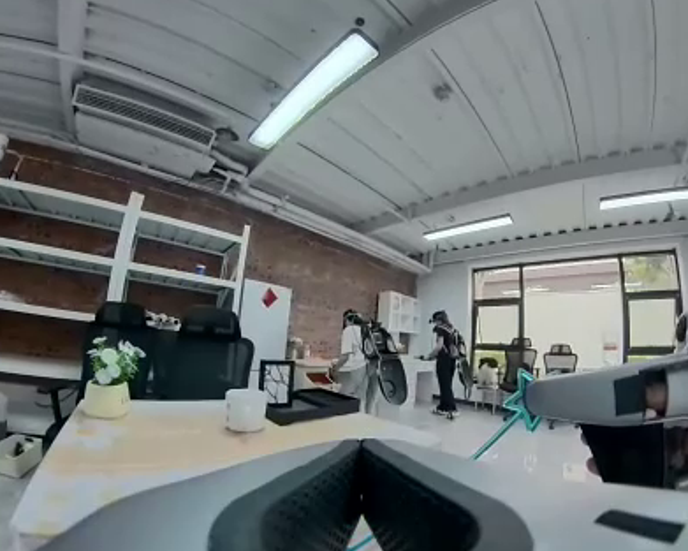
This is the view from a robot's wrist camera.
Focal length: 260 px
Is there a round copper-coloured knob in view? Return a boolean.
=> false
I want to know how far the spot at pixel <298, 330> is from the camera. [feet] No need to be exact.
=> 11 ft
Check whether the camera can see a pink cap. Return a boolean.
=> false
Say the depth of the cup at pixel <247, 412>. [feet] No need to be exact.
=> 2 ft
